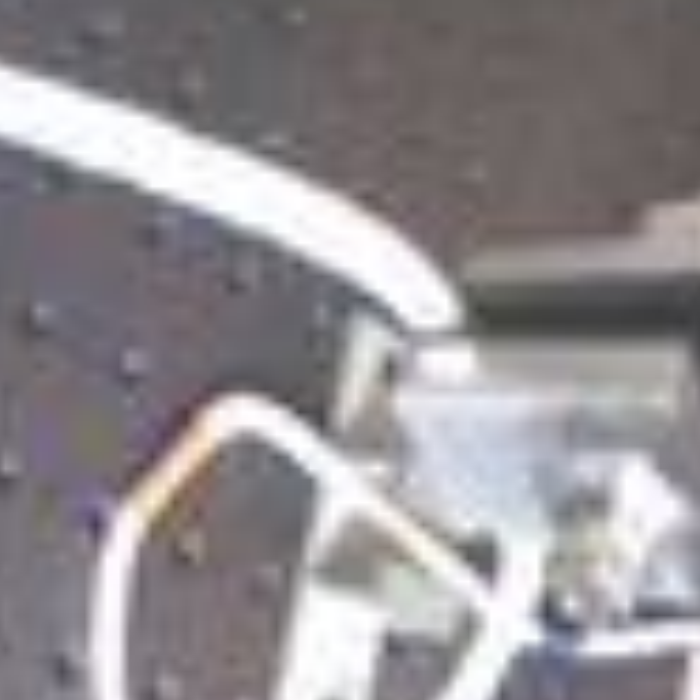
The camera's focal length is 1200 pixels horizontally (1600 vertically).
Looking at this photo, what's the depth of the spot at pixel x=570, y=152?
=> Approx. 38.0 cm
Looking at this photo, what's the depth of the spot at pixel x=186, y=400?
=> Approx. 27.4 cm
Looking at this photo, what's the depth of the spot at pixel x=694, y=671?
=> Approx. 44.0 cm
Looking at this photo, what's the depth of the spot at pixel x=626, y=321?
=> Approx. 13.7 cm
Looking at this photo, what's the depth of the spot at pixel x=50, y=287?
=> Approx. 24.9 cm
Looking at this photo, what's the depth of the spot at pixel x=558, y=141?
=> Approx. 37.6 cm
